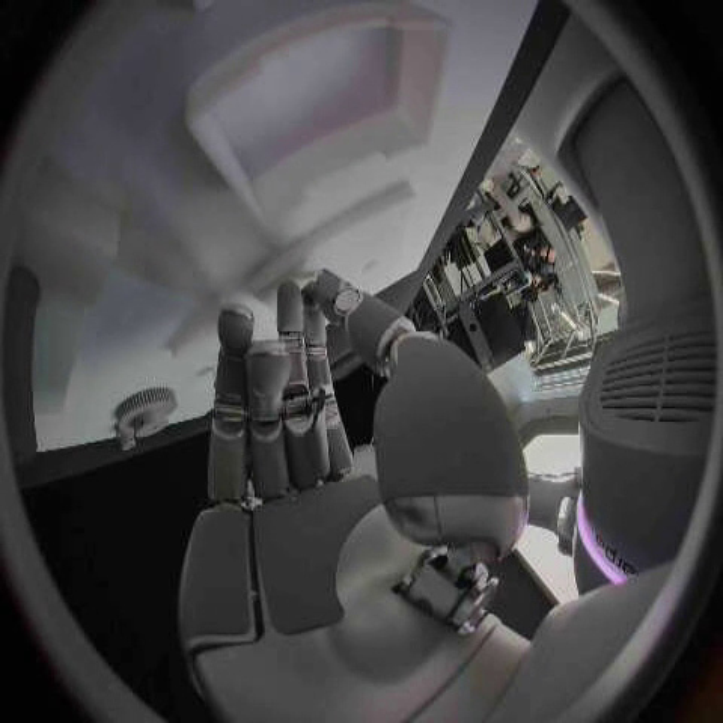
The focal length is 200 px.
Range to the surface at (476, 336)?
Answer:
38.5 inches.
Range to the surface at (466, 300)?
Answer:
39.1 inches.
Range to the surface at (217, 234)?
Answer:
2.7 inches.
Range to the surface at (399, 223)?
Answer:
5.6 inches.
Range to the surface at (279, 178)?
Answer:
2.5 inches.
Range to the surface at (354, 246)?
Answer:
5.3 inches.
